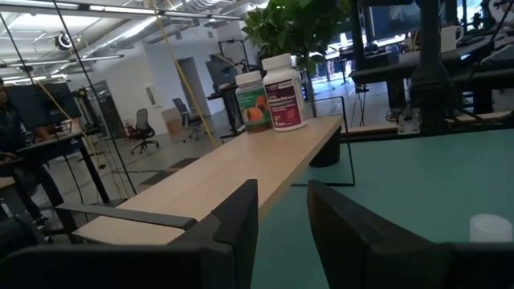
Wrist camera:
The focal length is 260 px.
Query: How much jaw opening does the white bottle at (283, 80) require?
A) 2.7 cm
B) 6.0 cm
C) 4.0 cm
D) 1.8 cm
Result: B) 6.0 cm
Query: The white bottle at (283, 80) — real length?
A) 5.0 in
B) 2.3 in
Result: A) 5.0 in
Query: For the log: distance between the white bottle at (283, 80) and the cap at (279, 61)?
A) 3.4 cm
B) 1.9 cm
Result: A) 3.4 cm
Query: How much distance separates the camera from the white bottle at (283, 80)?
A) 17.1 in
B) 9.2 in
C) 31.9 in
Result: A) 17.1 in
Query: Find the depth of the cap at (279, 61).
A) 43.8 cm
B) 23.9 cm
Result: A) 43.8 cm
